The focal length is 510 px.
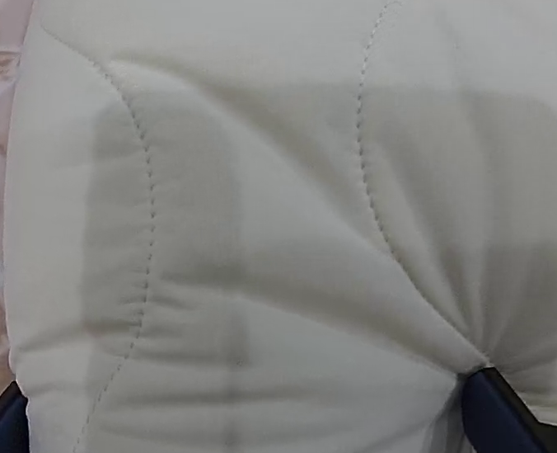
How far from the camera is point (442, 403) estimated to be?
0.103 meters

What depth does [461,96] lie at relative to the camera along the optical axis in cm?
9.7

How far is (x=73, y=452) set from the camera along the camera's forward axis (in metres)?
0.090

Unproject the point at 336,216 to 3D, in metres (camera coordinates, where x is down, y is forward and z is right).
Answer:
(-0.002, 0.094, 0.011)

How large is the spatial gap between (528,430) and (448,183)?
51 mm

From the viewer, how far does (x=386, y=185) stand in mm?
96

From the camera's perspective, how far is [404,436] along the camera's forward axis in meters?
0.099

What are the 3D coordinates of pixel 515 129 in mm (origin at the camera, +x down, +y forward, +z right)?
(-20, 98, 50)

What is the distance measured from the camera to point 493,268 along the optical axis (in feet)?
0.329

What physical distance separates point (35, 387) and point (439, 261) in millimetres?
89

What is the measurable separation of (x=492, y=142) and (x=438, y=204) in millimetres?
18

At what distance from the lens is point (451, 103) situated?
97 mm

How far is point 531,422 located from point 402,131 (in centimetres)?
6.3

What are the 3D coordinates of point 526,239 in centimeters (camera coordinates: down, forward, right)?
(0.3, 9.9, 5.3)

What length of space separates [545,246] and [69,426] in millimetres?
107

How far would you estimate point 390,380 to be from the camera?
9.7 cm

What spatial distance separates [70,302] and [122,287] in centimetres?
1.3

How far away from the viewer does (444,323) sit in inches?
3.94
